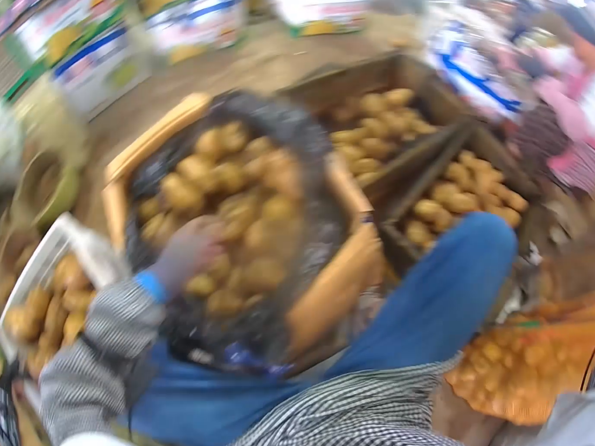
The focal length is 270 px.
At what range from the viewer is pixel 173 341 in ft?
1.230

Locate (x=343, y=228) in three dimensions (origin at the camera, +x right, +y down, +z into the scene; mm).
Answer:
(80, 10, 466)

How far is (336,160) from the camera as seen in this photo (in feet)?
1.655

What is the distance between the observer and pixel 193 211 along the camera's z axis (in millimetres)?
528

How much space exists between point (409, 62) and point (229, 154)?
0.853 metres

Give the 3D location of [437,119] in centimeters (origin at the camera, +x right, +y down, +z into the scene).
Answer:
(58.0, -42.5, 93.0)

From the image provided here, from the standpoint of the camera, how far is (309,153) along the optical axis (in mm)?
531

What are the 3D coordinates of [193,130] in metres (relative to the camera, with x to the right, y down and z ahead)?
(-0.233, -0.207, 0.539)

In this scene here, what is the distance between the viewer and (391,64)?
91.4cm

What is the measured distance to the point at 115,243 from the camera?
43.1cm

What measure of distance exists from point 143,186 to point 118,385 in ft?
1.324

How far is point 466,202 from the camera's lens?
29.48 inches

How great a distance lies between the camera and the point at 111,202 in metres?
0.456

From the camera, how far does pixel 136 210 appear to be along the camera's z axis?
48.7 cm
